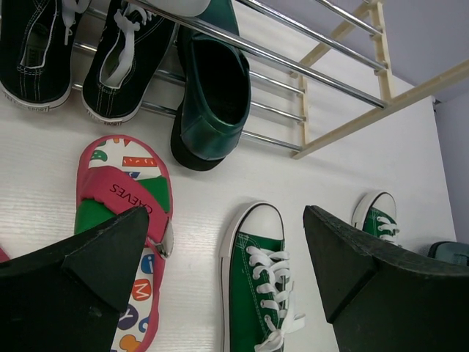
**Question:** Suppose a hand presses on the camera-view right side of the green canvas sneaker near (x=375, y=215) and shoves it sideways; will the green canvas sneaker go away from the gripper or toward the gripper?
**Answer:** toward the gripper

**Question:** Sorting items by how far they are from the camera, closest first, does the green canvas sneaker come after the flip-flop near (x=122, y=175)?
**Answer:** yes

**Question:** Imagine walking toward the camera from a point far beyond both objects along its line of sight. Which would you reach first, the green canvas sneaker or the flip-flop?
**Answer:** the green canvas sneaker

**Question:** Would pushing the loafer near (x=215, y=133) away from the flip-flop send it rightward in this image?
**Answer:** yes

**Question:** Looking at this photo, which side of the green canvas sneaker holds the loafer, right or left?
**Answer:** left

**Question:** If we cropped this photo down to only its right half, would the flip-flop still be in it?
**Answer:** no

